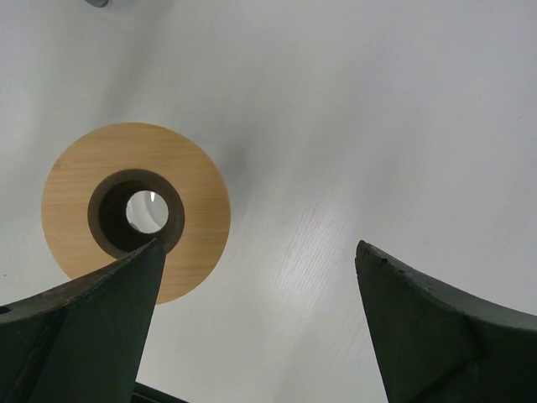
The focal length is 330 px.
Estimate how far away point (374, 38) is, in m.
0.341
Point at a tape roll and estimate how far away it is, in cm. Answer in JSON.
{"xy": [120, 159], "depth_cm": 20.8}
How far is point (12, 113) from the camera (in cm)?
33.3
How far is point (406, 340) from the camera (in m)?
0.097
